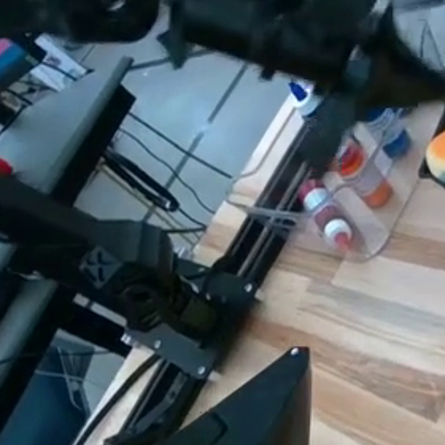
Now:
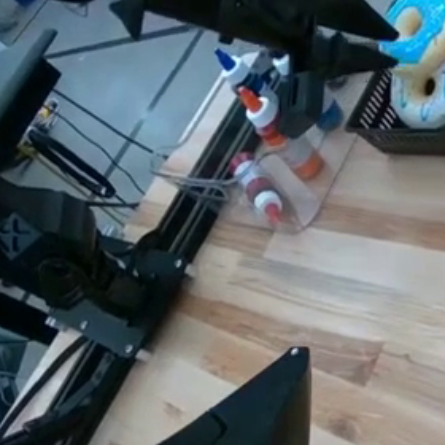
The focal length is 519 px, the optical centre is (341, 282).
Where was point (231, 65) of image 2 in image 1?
[302, 96]
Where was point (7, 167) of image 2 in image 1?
[81, 188]
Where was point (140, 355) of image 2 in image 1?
[212, 377]
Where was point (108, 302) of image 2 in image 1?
[183, 325]
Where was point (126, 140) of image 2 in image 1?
[184, 154]
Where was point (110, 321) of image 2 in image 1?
[183, 342]
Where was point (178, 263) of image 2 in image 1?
[249, 287]
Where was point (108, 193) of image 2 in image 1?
[172, 206]
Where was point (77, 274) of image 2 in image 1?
[156, 299]
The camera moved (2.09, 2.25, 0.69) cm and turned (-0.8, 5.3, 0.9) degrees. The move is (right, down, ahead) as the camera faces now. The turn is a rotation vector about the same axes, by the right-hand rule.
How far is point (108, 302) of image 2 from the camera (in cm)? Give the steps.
Same point in image 1: (183, 325)
Lens distortion: small
Corrected for the turn = (183, 325) rotated by (0.8, -5.3, -0.9) degrees = (130, 322)
Disparity in x = 130 - 108 = 22 px
Pixels from centre = 130 - 341 = -211 px
Depth = (focal length · move right - pixels from centre · move ahead) / disparity = (519 · 2.09 - (-211) · 0.69) / 22 = (1084.71 - (-145.59)) / 22 = 1230.3 / 22 = 55.9 cm
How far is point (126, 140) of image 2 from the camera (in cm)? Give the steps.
Same point in image 1: (184, 154)
Lens distortion: small
Corrected for the turn = (184, 154) rotated by (0.8, -5.3, -0.9) degrees = (127, 145)
Disparity in y = 145 - 140 = 5 px, too small to triangulate
Estimated depth ≈ 286.8 cm
